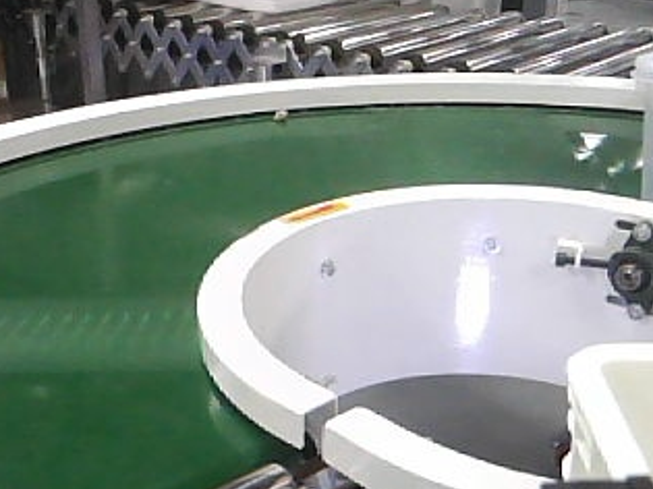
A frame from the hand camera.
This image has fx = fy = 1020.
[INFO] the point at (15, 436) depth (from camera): 77.6 centimeters.
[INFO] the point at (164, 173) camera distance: 136.7 centimeters.
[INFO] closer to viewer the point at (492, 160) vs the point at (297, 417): The point at (297, 417).
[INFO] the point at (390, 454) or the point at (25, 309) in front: The point at (390, 454).
